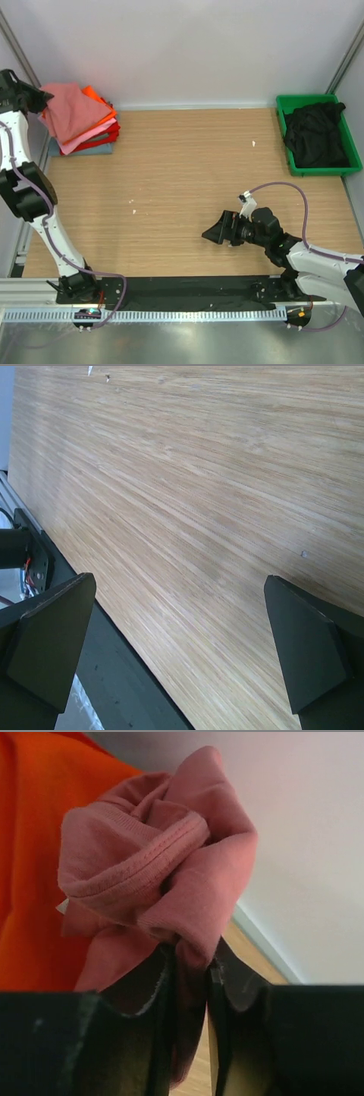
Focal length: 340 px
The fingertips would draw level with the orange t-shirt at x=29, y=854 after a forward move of 0.06 meters.
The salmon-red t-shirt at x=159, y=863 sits 0.04 meters from the gripper's fingertips.
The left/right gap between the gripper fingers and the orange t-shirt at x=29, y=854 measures 0.10 meters to the left.
